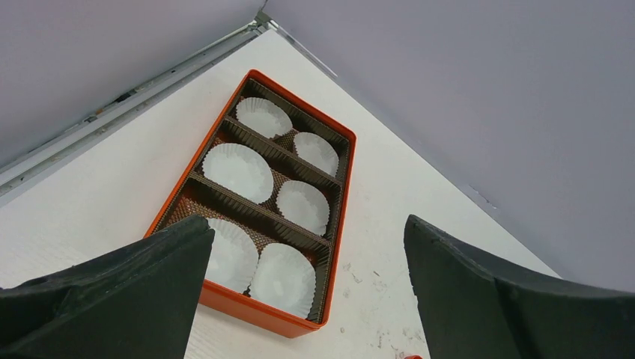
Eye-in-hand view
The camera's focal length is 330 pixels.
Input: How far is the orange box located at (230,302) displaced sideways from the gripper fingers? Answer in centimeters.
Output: left by 7.8 cm
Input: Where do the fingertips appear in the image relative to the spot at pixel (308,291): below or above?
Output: above
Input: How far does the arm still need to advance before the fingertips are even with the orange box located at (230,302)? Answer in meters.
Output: 0.026 m
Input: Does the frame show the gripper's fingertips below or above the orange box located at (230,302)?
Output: above
